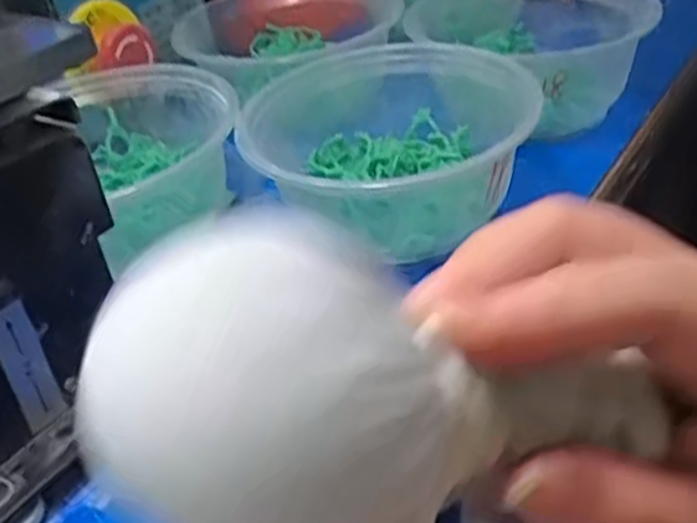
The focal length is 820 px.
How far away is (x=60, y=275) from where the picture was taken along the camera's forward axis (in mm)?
284

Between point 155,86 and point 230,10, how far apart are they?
147mm

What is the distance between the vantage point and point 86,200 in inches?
11.10

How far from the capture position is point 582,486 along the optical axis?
144 millimetres

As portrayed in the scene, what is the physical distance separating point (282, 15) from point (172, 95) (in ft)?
0.434

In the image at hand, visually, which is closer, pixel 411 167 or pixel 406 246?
pixel 406 246

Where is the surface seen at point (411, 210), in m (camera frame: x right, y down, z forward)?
(0.028, -0.022, 0.356)

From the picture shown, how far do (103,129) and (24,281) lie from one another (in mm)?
186

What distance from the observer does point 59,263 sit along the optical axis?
0.923 ft

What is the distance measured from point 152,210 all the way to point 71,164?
0.107m

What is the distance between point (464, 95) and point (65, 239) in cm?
21.5

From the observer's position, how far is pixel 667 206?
68.2cm

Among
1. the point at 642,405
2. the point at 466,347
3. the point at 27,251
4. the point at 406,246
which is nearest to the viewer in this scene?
the point at 466,347

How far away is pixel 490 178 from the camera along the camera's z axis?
1.135 ft

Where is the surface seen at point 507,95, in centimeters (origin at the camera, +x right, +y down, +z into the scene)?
(7.6, -7.9, 38.8)

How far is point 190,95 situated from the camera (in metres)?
0.430

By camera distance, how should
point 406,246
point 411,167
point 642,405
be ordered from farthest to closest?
point 411,167 → point 406,246 → point 642,405

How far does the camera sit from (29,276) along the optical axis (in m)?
0.272

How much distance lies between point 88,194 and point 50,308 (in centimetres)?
4.1

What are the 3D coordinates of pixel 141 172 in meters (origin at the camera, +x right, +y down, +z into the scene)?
(-0.103, -0.044, 0.412)

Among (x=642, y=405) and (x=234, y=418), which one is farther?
(x=642, y=405)

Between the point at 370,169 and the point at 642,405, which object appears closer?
the point at 642,405

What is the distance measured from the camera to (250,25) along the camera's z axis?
56.3 cm
